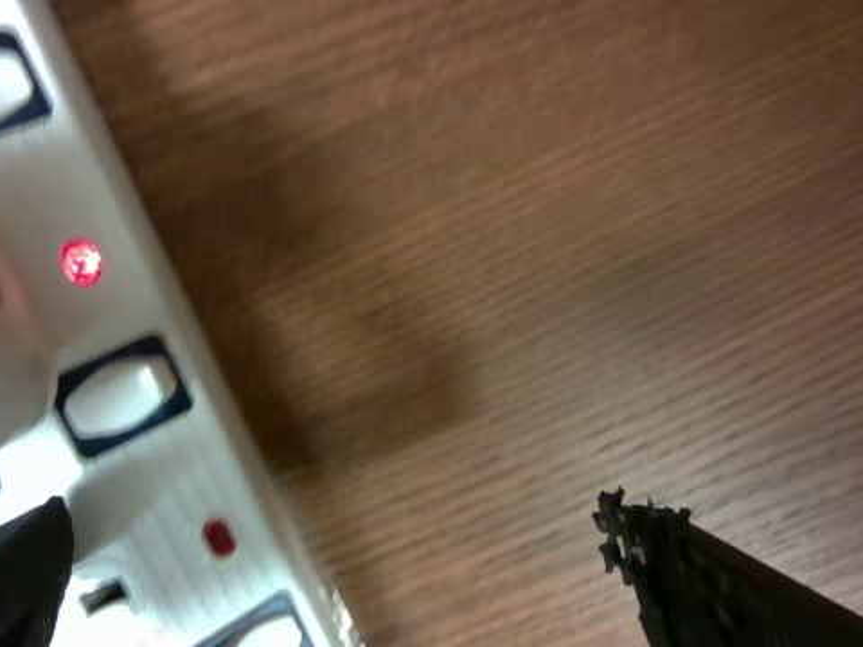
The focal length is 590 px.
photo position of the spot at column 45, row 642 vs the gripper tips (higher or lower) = lower
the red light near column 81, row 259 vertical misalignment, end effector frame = 0.041 m up
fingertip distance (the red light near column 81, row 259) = 0.064 m
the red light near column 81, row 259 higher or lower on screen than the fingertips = higher
